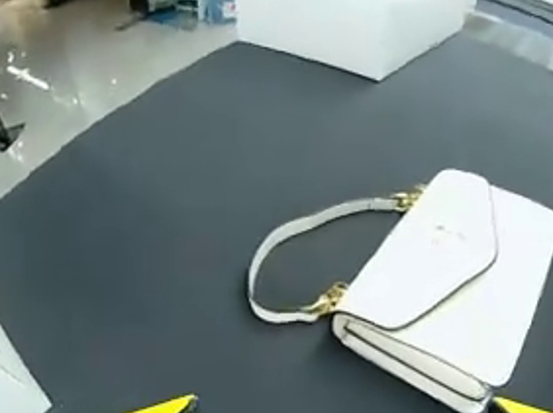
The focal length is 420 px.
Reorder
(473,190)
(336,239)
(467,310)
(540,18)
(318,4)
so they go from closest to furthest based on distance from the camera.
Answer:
(467,310)
(473,190)
(336,239)
(318,4)
(540,18)

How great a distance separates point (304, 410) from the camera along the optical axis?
0.283 metres

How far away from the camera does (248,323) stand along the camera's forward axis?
0.340m

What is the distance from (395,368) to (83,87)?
299.5 centimetres

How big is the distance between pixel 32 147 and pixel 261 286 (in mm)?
2383

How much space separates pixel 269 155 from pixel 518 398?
0.376m

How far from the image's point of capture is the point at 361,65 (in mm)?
625

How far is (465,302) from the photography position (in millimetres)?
275

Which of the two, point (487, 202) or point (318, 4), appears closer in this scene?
point (487, 202)

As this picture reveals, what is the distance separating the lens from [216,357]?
0.321 metres

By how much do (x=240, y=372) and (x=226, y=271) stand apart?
10.3 cm

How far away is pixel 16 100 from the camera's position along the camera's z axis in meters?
2.697

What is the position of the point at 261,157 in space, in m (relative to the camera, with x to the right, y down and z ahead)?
(-0.018, -0.059, 0.499)

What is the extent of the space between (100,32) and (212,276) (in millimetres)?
3976

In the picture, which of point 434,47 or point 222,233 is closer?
point 222,233

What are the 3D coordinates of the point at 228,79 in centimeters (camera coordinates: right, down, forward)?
(-8.2, -20.8, 65.5)

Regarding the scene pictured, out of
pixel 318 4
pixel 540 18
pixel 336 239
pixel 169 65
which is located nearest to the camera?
pixel 336 239

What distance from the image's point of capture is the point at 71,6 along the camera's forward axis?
408.9 cm

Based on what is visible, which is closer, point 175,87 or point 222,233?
point 222,233

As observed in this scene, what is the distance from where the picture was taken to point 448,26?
2.378 ft

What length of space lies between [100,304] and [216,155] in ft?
0.750

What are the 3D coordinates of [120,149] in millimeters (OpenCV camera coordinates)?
(-213, -81, 536)

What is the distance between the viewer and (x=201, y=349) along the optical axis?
0.326 metres
